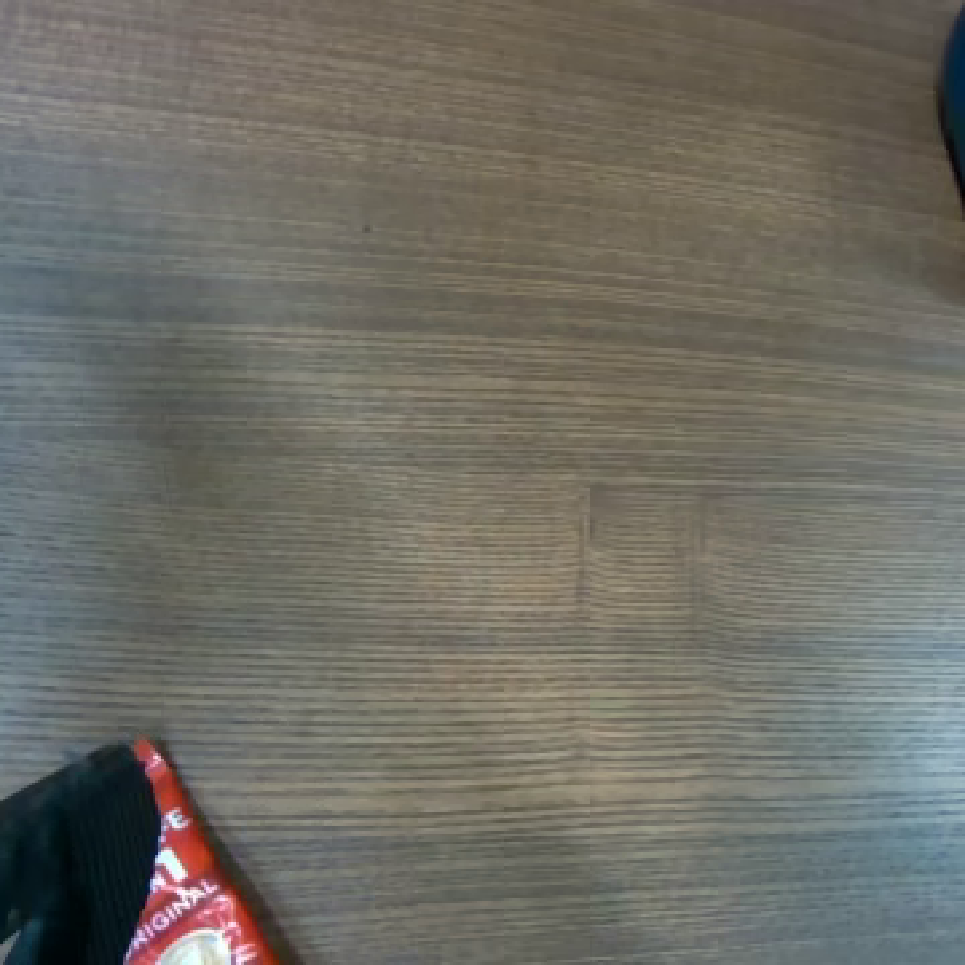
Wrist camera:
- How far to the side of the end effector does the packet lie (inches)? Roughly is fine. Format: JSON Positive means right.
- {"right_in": -4}
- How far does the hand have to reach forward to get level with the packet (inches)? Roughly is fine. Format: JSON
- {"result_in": 3}
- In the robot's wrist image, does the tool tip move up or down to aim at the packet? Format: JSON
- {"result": "down"}
